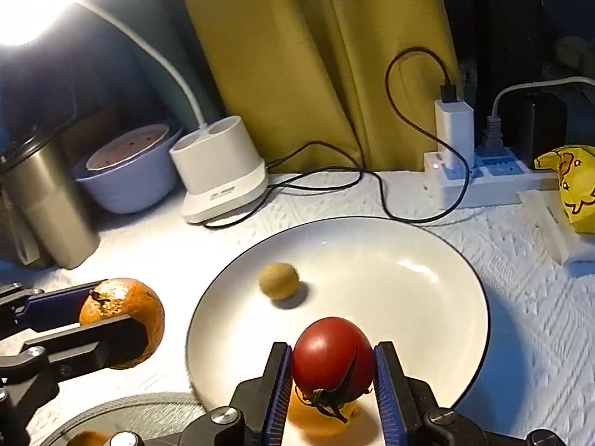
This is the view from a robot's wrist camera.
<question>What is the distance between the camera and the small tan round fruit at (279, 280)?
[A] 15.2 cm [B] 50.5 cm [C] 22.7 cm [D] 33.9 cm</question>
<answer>[C] 22.7 cm</answer>
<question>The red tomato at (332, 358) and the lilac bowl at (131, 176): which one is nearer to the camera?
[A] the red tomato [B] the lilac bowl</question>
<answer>[A] the red tomato</answer>
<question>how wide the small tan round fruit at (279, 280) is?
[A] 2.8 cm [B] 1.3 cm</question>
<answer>[A] 2.8 cm</answer>
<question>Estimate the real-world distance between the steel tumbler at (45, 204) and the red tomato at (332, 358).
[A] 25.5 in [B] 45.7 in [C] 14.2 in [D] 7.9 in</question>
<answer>[C] 14.2 in</answer>
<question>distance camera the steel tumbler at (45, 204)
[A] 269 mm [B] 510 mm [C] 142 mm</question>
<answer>[A] 269 mm</answer>
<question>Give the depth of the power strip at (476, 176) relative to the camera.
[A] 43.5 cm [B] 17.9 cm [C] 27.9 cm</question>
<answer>[C] 27.9 cm</answer>
